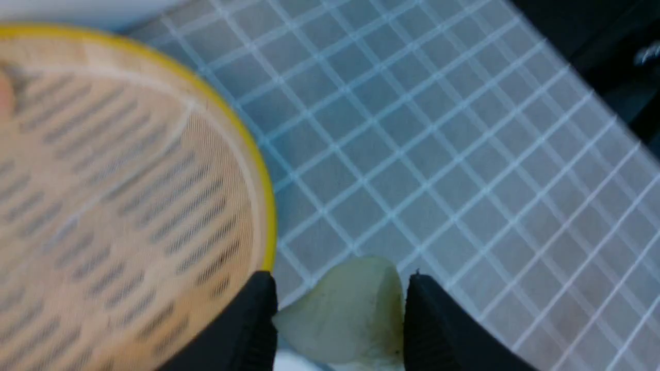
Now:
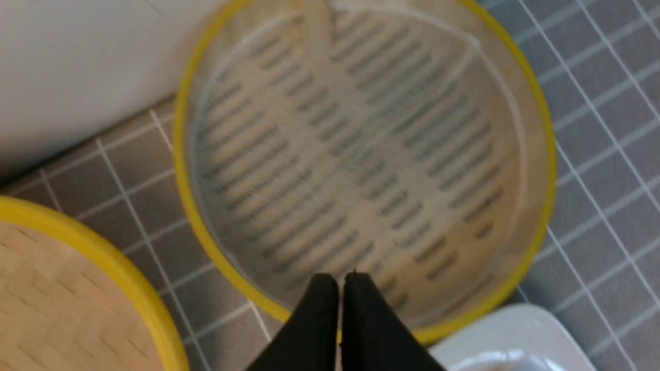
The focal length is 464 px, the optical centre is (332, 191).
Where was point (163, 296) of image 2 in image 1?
out of view
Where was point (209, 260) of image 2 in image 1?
out of view
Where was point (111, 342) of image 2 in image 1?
out of view
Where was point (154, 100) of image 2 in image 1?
out of view
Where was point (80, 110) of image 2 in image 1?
out of view
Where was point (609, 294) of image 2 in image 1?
hidden
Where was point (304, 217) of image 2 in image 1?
out of view
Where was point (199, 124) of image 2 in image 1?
out of view
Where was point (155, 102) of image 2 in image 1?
out of view
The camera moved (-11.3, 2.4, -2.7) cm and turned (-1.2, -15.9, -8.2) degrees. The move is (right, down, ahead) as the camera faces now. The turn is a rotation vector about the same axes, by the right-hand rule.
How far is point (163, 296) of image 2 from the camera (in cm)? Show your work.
Same point in image 1: out of view, so can't triangulate
Depth by eye ≈ 34.6 cm
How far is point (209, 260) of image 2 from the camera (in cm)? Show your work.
Same point in image 1: out of view, so can't triangulate
Depth by eye ≈ 35.7 cm
